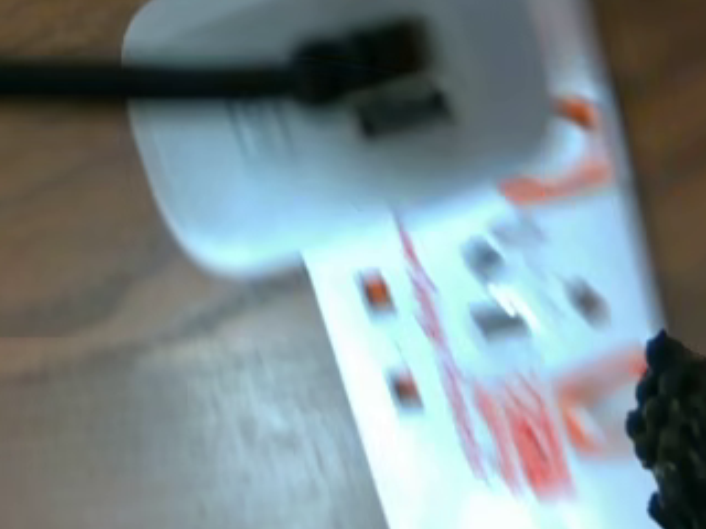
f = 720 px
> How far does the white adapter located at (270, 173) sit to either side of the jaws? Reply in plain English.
Laterally, the white adapter located at (270, 173) lies away from the gripper tips by 0.3cm right.
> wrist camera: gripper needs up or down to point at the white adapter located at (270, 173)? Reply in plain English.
In the wrist camera image, pointing straight at the white adapter located at (270, 173) requires the gripper to move up.
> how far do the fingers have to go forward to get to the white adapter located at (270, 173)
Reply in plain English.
Measured along the approach axis, the fingertips are short of the white adapter located at (270, 173) by 3.0cm.
